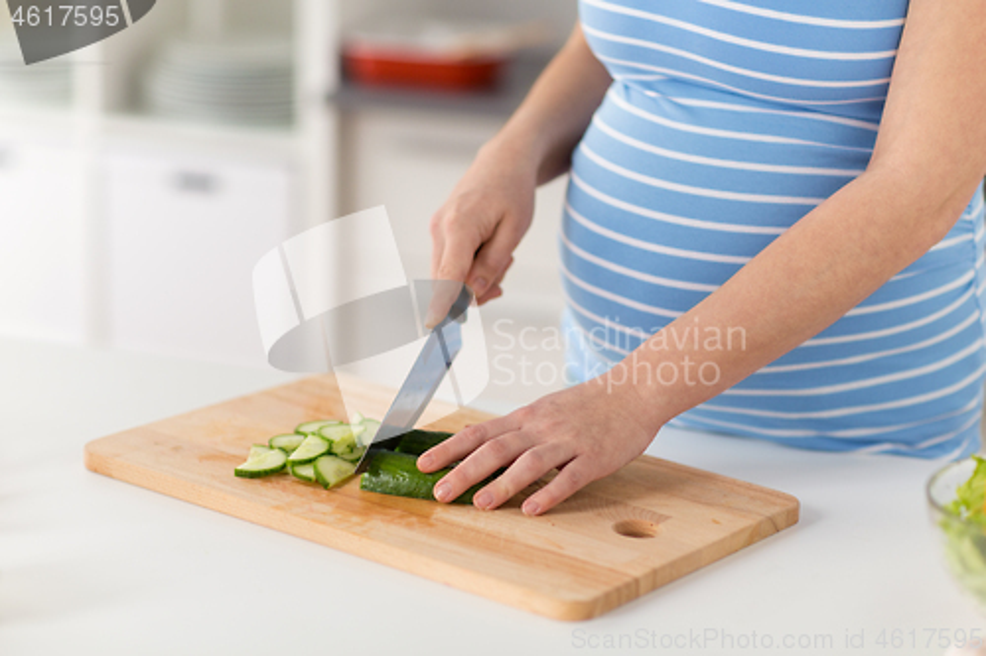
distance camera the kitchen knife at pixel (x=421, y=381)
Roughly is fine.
The z-distance from the camera to the kitchen knife at pixel (x=421, y=381) is 132 centimetres.
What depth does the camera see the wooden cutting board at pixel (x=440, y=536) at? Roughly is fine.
The distance from the camera to the wooden cutting board at pixel (x=440, y=536) is 120 centimetres.
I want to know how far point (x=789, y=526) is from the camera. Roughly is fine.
From the viewpoint of this photo, point (x=789, y=526) is 127 centimetres away.
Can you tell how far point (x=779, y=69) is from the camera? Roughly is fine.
Point (x=779, y=69) is at a depth of 136 centimetres.
